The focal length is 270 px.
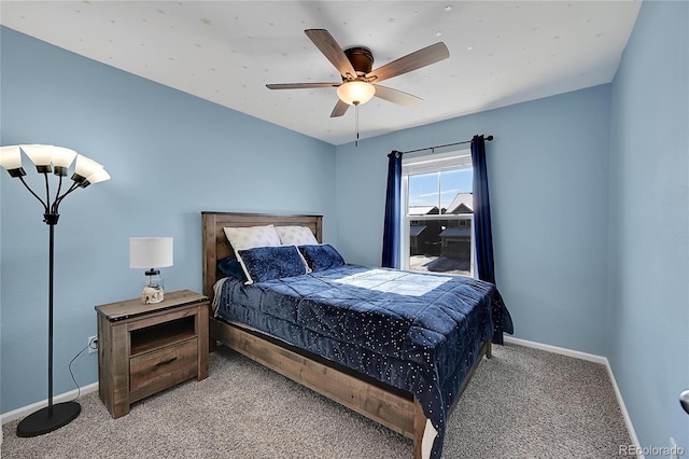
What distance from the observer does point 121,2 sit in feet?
5.17

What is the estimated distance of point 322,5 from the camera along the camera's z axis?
158 cm

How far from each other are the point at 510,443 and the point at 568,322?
1.67m

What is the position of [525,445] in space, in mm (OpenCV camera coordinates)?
(1062, 1264, 1573)

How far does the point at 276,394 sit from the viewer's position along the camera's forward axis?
6.76 ft

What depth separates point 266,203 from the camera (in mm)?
3449

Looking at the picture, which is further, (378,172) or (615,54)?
(378,172)

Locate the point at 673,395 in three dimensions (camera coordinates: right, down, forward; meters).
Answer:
(1.30, 0.66, 1.06)

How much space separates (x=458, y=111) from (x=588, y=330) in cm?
260

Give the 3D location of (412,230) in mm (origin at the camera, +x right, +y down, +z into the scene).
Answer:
(997, 8, 3920)

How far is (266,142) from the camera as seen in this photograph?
11.3 feet

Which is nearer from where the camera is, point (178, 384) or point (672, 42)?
point (672, 42)

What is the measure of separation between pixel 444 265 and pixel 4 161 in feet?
13.2

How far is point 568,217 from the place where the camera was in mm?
2658

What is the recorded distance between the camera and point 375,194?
13.3ft

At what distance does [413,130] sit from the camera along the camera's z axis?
144 inches

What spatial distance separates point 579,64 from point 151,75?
3.62m

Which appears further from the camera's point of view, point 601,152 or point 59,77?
point 601,152

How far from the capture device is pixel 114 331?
1774mm

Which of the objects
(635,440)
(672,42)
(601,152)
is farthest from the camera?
(601,152)

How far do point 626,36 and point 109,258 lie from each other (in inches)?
164

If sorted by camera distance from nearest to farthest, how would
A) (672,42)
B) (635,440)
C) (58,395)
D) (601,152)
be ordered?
(672,42), (635,440), (58,395), (601,152)

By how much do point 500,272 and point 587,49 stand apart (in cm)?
209
